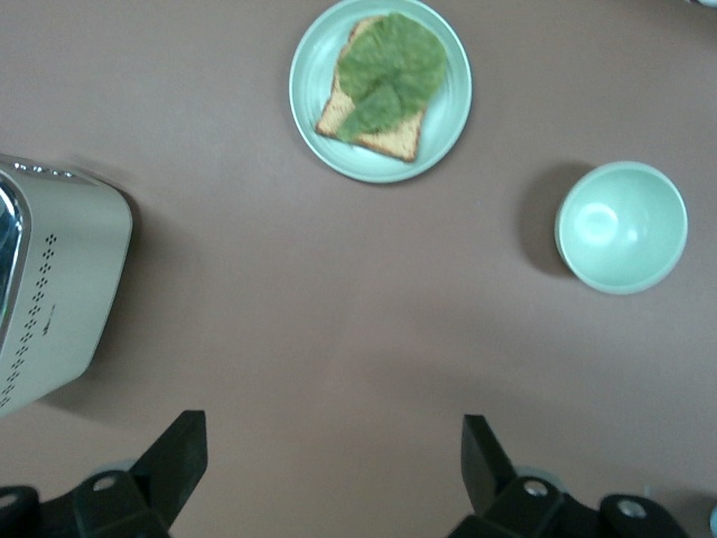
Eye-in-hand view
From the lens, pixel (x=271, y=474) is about 0.551 metres away.
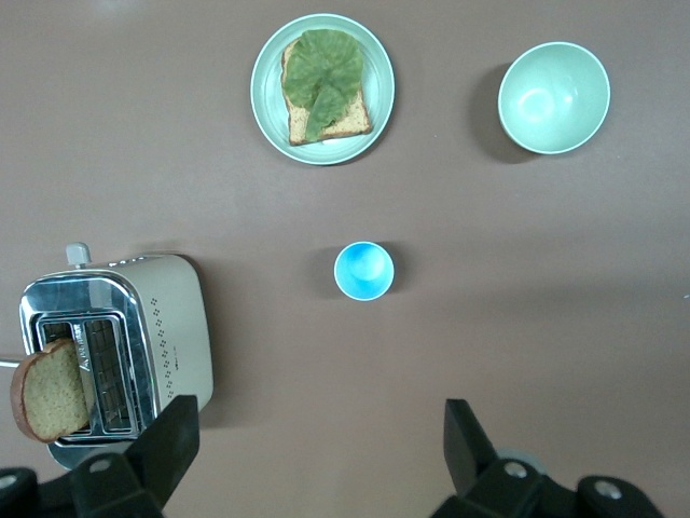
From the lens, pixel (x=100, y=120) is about 0.626 metres away.
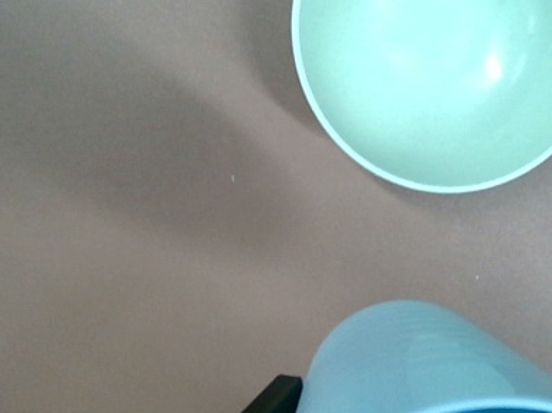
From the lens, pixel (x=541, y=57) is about 0.246 metres away.
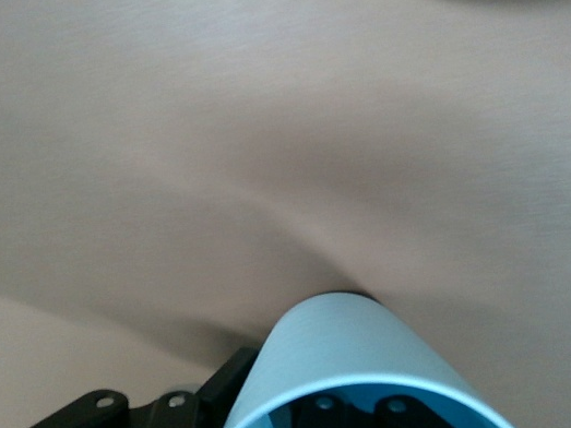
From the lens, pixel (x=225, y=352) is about 0.175 metres away.
